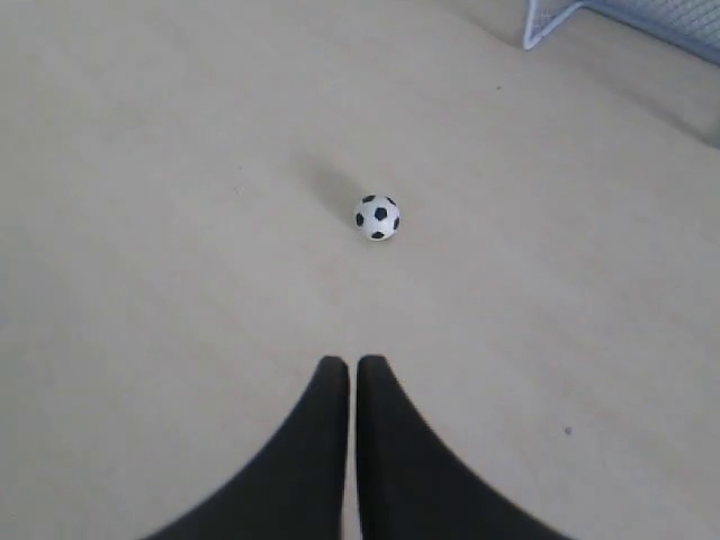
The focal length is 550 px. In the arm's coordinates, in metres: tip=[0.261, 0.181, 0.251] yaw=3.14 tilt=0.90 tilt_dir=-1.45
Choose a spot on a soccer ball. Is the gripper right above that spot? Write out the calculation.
Soccer ball: pixel (376, 213)
Going straight down, the gripper lands at: (406, 511)
Offset right in the picture ≈ -0.014 m
Offset up in the picture ≈ 0.198 m
Picture right, in the arm's axes = (cos(yaw), sin(yaw)) = (cos(3.14), sin(3.14)) = (-1.000, 0.002)
Picture up, in the arm's axes = (-sin(yaw), cos(yaw)) = (-0.002, -1.000)
Move = offset right * picture right + offset up * picture up = -0.014 * (-1.000, 0.002) + 0.198 * (-0.002, -1.000) = (0.014, -0.198) m
New position = tip + move = (0.261, 0.181) + (0.014, -0.198) = (0.275, -0.017) m
Length of the move = sqrt(0.014^2 + (-0.198)^2) = 0.198 m
Lined up (within 0.02 m)? 0.198 >= 0.02, so no
